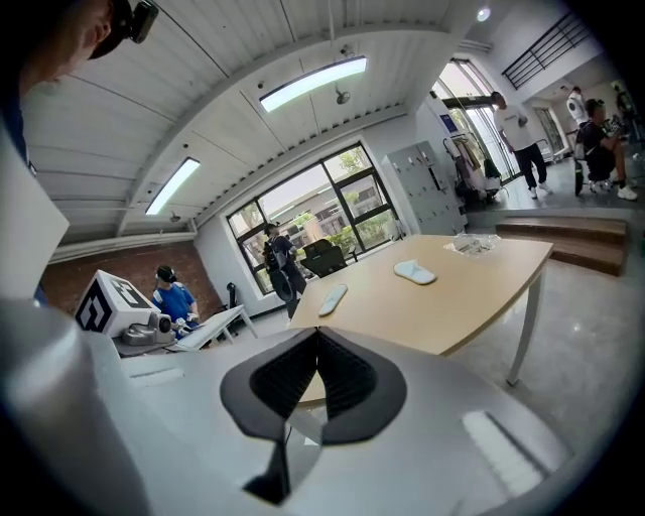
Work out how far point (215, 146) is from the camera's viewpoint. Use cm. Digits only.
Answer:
157
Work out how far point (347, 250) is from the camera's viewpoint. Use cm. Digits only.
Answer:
314
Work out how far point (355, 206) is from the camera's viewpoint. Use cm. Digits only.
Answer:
298
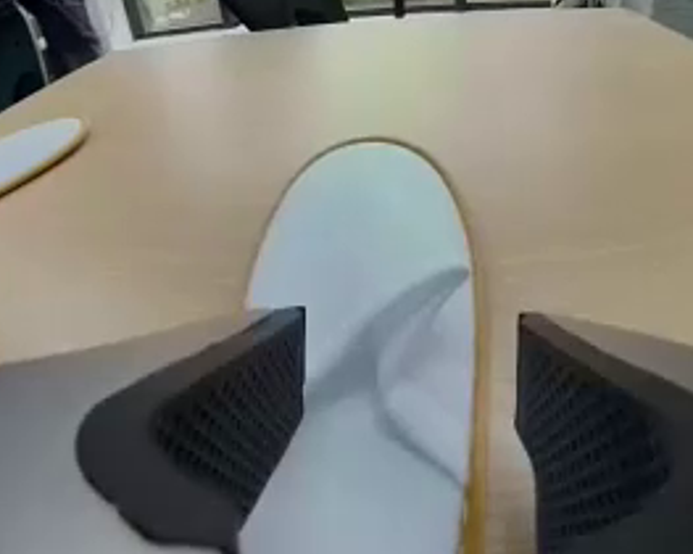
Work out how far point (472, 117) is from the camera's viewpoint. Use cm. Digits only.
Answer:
26
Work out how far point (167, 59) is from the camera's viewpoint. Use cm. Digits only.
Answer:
55
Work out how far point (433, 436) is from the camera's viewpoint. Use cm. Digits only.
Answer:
12
